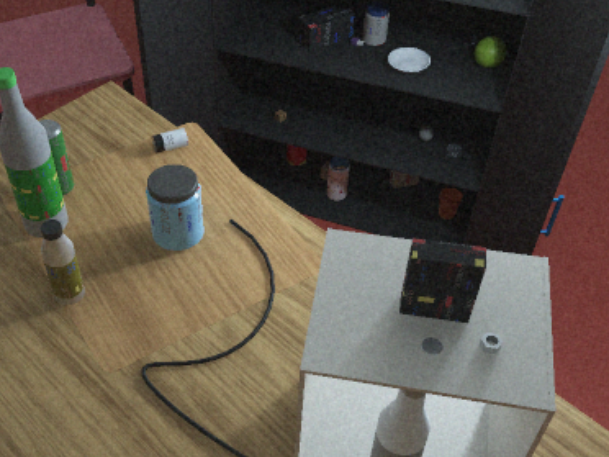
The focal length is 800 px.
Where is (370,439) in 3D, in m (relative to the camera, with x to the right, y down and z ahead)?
(0.089, 0.285, 1.080)

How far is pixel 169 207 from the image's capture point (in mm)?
1238

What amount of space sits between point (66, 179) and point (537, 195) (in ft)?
3.34

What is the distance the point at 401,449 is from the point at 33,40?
194.2 cm

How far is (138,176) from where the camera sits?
1437 mm

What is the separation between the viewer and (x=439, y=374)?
822 millimetres

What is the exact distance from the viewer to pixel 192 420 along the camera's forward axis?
1085mm

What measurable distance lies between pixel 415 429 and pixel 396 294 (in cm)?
15.9

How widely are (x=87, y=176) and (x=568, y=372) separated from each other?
1.43m

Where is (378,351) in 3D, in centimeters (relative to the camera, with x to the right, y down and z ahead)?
(7.7, 12.8, 83.8)

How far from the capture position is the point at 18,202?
50.16 inches

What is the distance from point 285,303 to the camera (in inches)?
49.04

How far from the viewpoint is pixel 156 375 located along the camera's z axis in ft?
3.74

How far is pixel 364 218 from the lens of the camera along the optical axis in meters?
2.58
